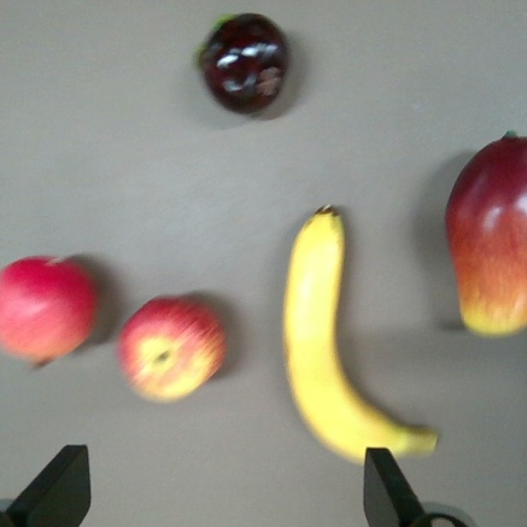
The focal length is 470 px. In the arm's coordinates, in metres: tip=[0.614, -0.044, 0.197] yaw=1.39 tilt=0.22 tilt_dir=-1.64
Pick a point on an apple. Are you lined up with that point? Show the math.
Apple: at (170, 347)
Going straight down, the gripper lands at: (293, 356)
Gap right in the picture: about -0.079 m
Gap up in the picture: about 0.010 m
Picture right, in the arm's axes = (cos(yaw), sin(yaw)) = (cos(1.39), sin(1.39)) = (0.180, 0.984)
Picture up, in the arm's axes = (-sin(yaw), cos(yaw)) = (-0.984, 0.180)
Move = gap right * picture right + gap up * picture up = -0.079 * (0.180, 0.984) + 0.010 * (-0.984, 0.180) = (-0.024, -0.076) m
Target = tip + move = (0.614, -0.044) + (-0.024, -0.076) = (0.590, -0.120) m
Length of the move = sqrt((-0.024)^2 + (-0.076)^2) = 0.080 m
Lined up (within 0.02 m)? 0.080 >= 0.02, so no
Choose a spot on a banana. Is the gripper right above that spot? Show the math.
Banana: at (312, 345)
Going straight down, the gripper lands at: (293, 356)
Gap right in the picture: about 0.014 m
Gap up in the picture: about 0.009 m
Picture right, in the arm's axes = (cos(yaw), sin(yaw)) = (cos(1.39), sin(1.39)) = (0.180, 0.984)
Picture up, in the arm's axes = (-sin(yaw), cos(yaw)) = (-0.984, 0.180)
Move = gap right * picture right + gap up * picture up = 0.014 * (0.180, 0.984) + 0.009 * (-0.984, 0.180) = (-0.006, 0.015) m
Target = tip + move = (0.614, -0.044) + (-0.006, 0.015) = (0.608, -0.029) m
Length of the move = sqrt((-0.006)^2 + 0.015^2) = 0.016 m
Lined up (within 0.02 m)? 0.016 < 0.02, so yes
